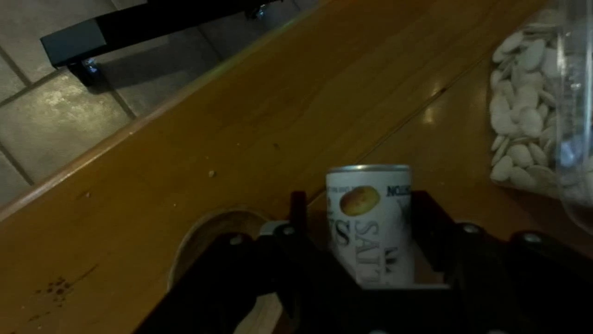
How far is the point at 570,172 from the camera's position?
153 millimetres

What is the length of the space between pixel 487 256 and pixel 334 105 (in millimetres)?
108

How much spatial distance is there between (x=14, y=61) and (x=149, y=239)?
105.5cm

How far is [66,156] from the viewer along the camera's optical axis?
91.7 cm

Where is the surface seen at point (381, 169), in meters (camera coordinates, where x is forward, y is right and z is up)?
(0.144, 0.035, 0.000)

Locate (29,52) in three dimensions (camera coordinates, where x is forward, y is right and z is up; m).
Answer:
(0.907, -0.717, 0.310)

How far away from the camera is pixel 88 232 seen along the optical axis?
0.151 m

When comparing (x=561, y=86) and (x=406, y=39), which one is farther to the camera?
(x=406, y=39)

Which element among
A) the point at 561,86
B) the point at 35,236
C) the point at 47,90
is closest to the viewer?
the point at 35,236

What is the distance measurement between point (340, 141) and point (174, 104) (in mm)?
86

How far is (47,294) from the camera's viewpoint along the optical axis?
0.146m

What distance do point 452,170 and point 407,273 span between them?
0.257ft

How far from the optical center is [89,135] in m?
0.932

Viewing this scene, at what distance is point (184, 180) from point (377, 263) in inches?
3.78

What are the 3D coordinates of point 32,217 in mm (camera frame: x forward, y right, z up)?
(146, -114, -21)

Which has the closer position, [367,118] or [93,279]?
[93,279]

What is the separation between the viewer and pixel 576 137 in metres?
0.158

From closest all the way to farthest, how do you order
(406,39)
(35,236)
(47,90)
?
(35,236) < (406,39) < (47,90)

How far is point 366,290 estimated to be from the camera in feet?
0.310

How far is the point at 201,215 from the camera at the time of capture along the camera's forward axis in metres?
0.163

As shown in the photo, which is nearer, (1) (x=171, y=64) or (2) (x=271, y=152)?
(2) (x=271, y=152)

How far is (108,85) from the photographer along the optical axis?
3.107 ft

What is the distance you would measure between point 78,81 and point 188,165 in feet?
3.192
